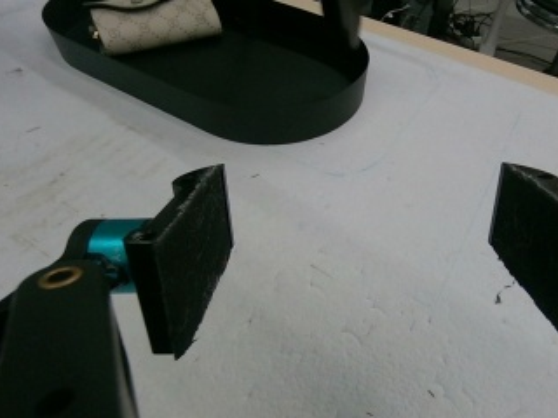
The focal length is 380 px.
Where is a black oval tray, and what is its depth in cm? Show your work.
Location: (262, 82)
Endpoints: (84, 72), (365, 72)
Size in the image = 365 - 84 = 281 px
Real size ≈ 22.7 cm
Distance from the camera = focal length * real size / size in the image = 380 * 22.7 / 281 = 30.7 cm
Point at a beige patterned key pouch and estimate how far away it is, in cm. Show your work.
Location: (136, 25)
Endpoints: (92, 29), (217, 17)
Size in the image = sqrt((217 - 92)^2 + (29 - 17)^2) = 126 px
Real size ≈ 10.4 cm
Distance from the camera = focal length * real size / size in the image = 380 * 10.4 / 126 = 31.4 cm
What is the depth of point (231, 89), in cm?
30.6
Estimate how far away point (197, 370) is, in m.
0.165
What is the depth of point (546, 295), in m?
0.091
